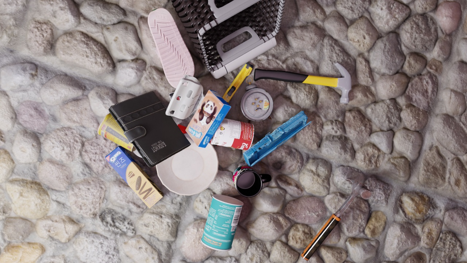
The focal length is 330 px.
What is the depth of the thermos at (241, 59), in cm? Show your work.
Edge pixels: (213, 76), (276, 41)
True size across the view ≈ 22.5 cm
Size in pixels = √((276 − 213)² + (76 − 41)²) = 72 px
Distance = focal length × true size ÷ size in pixels = 330 × 22.5 ÷ 72 = 103.1 cm
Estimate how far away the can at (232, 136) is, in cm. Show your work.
Edge pixels: (215, 132), (253, 139)
True size across the view ≈ 11.9 cm
Size in pixels = √((253 − 215)² + (139 − 132)²) = 39 px
Distance = focal length × true size ÷ size in pixels = 330 × 11.9 ÷ 39 = 100.7 cm
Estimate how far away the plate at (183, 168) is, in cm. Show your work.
Edge pixels: (212, 145), (168, 190)
True size across the view ≈ 19.3 cm
Size in pixels = √((212 − 168)² + (190 − 145)²) = 63 px
Distance = focal length × true size ÷ size in pixels = 330 × 19.3 ÷ 63 = 101.1 cm
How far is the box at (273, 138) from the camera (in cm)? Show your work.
Edge pixels: (245, 161), (306, 115)
True size across the view ≈ 23.9 cm
Size in pixels = √((306 − 245)² + (161 − 115)²) = 76 px
Distance = focal length × true size ÷ size in pixels = 330 × 23.9 ÷ 76 = 103.8 cm
